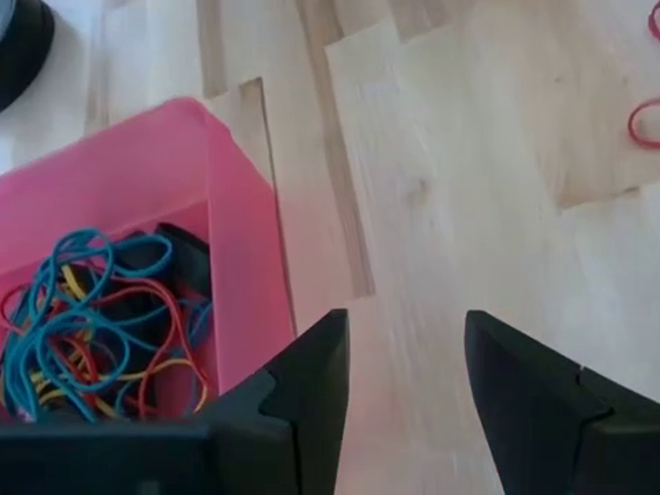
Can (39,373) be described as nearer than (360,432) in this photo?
No

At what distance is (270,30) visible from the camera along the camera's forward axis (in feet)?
0.951

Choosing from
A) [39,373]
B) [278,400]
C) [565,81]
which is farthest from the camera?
[39,373]

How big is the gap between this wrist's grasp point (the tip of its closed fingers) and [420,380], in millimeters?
91

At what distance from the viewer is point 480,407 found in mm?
92

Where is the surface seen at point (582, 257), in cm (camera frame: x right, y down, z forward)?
(10.5, 0.4, 17.6)

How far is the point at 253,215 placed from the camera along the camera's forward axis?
215 millimetres

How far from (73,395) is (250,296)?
0.097m

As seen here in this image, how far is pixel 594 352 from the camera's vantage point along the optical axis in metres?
0.164

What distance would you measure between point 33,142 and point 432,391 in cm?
34.8

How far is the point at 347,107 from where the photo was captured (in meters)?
0.248

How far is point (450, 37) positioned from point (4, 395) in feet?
0.941

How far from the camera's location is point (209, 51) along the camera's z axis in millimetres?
308

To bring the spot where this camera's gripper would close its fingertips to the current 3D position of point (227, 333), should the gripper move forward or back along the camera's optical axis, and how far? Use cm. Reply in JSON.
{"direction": "forward", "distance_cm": 5.4}

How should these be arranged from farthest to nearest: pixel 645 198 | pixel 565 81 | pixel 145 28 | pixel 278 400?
pixel 145 28, pixel 565 81, pixel 645 198, pixel 278 400

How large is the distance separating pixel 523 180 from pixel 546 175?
10 millimetres

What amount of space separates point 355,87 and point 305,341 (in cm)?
19.7

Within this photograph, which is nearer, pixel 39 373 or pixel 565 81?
pixel 565 81

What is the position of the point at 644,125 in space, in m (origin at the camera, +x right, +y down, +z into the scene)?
(0.136, -0.053, 0.180)

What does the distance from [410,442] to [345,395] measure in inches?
4.18

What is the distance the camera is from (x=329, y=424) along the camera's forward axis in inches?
3.10

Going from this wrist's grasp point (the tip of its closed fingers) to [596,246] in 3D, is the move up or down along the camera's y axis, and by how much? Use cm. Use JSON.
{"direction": "up", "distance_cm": 2.0}

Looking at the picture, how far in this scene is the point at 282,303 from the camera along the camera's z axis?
8.76 inches

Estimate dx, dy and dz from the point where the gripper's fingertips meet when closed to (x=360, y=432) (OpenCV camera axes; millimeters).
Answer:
(-6, 61, 85)

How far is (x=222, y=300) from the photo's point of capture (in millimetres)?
164

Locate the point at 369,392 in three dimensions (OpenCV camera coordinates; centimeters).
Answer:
(1.8, 6.5, 19.7)

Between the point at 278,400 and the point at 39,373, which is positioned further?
the point at 39,373
